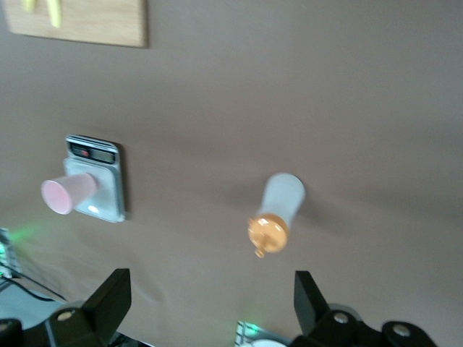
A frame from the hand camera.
Input: Before the grasp: does the pink cup at pixel (63, 193) fit within a 0.1 m grip aperture? Return a boolean.
Output: True
